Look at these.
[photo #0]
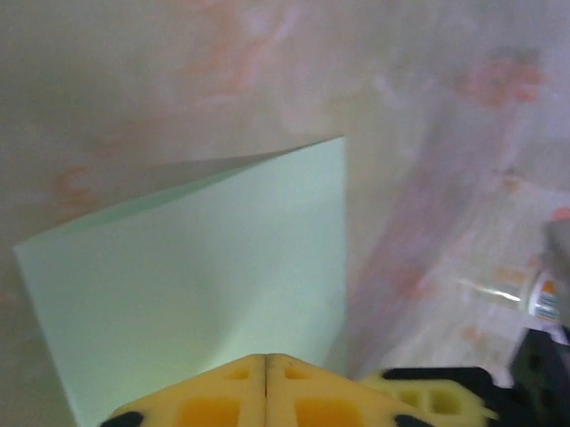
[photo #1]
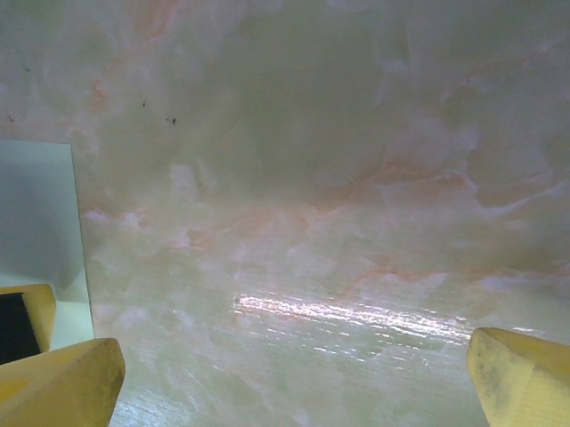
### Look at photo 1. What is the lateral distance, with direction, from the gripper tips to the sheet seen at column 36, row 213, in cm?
left: 14.2 centimetres

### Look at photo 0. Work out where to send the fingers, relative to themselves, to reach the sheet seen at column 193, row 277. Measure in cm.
left: 1.9 centimetres; up: 1.4 centimetres; forward: 1.1 centimetres

